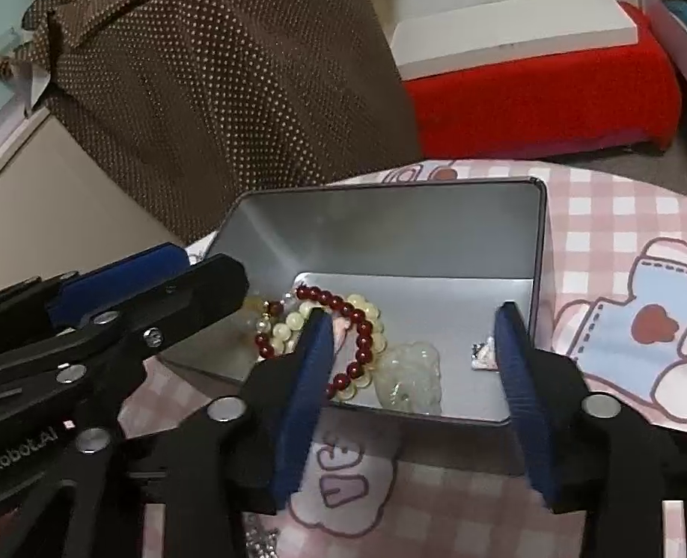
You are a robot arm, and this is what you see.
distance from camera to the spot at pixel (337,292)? About 25.2 cm
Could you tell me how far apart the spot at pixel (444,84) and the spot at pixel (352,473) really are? About 101.7 cm
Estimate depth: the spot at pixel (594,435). About 7.1 cm
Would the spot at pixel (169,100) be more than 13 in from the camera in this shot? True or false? True
